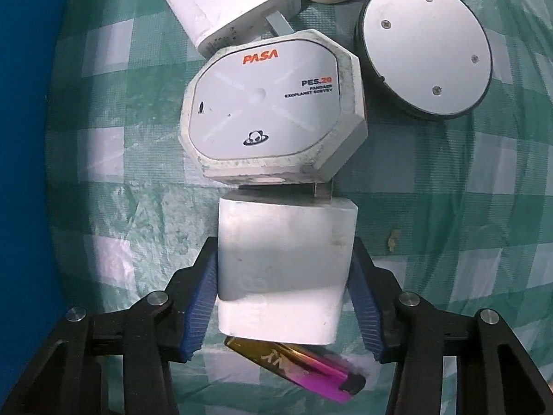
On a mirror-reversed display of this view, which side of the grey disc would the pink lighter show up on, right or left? right
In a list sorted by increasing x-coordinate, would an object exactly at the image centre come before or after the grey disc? before
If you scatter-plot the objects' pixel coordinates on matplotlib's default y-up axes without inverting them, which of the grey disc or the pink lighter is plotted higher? the pink lighter
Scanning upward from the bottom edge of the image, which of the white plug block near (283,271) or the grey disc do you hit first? the white plug block
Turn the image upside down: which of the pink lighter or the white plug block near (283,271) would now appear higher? the pink lighter
